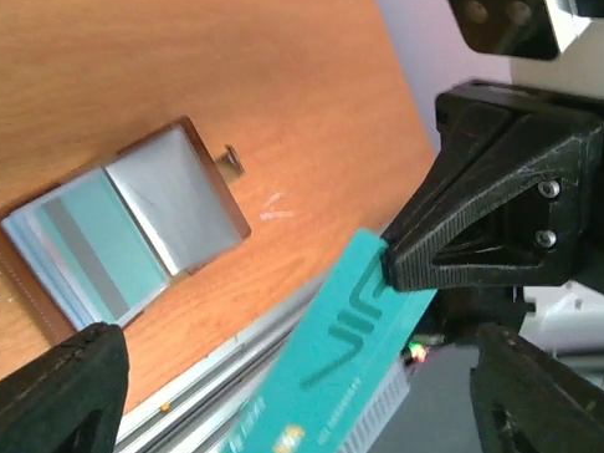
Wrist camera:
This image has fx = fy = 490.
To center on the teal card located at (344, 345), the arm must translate right.
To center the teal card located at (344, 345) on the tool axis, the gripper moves 2 centimeters to the right and 5 centimeters down.
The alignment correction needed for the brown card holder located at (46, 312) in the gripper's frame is 15 centimeters to the left and 12 centimeters down.
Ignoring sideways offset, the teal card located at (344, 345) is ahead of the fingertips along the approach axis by 5 centimeters.
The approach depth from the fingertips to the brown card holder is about 14 centimeters.
